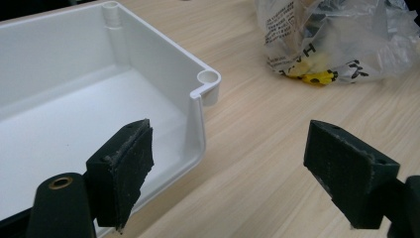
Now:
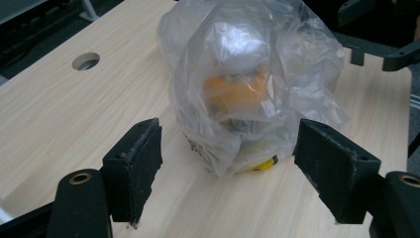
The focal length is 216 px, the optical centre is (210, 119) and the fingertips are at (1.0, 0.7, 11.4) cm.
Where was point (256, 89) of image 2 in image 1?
out of view
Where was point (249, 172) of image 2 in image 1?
[306, 81]
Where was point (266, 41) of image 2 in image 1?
out of view
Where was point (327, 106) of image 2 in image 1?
[396, 45]
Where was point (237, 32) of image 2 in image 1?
out of view
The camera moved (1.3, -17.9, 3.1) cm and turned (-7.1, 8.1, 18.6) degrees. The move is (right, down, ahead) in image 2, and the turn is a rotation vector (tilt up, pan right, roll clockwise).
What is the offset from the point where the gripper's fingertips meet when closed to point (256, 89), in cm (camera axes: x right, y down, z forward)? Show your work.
Same point in image 1: out of view, so can't triangulate
Depth ~ 16.3 cm
Right of the camera = (x - centre x) * depth / focal length = (256 - 210) * 16.3 / 216 = 3.5 cm
Down from the camera = (y - centre y) * depth / focal length = (89 - 119) * 16.3 / 216 = -2.3 cm
Offset = (right, down, depth) - fingertips = (3.5, -2.3, 16.3) - (1.0, 0.7, 11.4) = (2.5, -3.0, 4.9) cm
Between the fingers? no
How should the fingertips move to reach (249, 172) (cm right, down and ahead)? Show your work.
Same point in image 1: (306, 81)
Lens distortion: small
Corrected for the turn = (306, 81) rotated by (7.1, -8.1, -18.6) degrees = (254, 32)
Parallax in y = 32 - 172 = -140 px
Pixels from centre = 32 - 119 = -87 px
Depth = (focal length * move down - pixels from centre * move ahead) / parallax = (216 * (-17.9) - (-87) * 3.1) / (-140) = (-3866.4 - (-269.7)) / (-140) = -3596.7 / (-140) = 25.7 cm
Right of the camera = (x - centre x) * depth / focal length = (249 - 210) * 25.7 / 216 = 4.6 cm
Down from the camera = (y - centre y) * depth / focal length = (172 - 119) * 25.7 / 216 = 6.3 cm
Offset = (right, down, depth) - fingertips = (4.6, 6.3, 25.7) - (1.0, 0.7, 11.4) = (3.6, 5.6, 14.3) cm
Between the fingers? no
